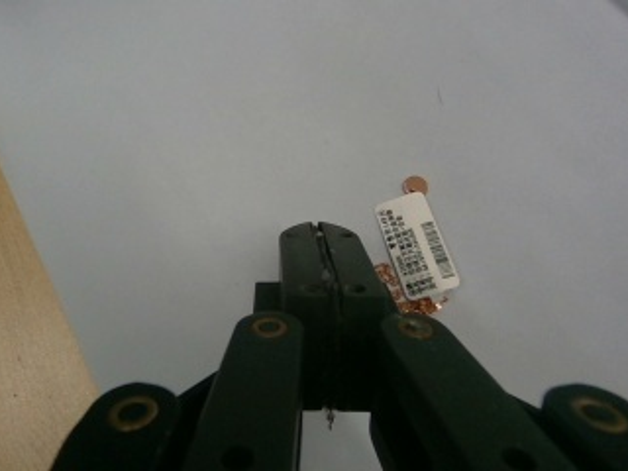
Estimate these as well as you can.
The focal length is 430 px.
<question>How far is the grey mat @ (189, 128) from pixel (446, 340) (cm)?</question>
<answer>About 10.8 centimeters</answer>
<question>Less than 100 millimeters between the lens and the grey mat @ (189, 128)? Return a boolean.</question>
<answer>False</answer>
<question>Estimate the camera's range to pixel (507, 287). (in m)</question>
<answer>About 0.129 meters</answer>
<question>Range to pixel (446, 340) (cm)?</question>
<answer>About 7.0 centimeters</answer>
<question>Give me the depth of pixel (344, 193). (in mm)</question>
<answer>About 136 millimeters</answer>
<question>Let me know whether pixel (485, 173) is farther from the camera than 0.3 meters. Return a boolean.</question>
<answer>False</answer>
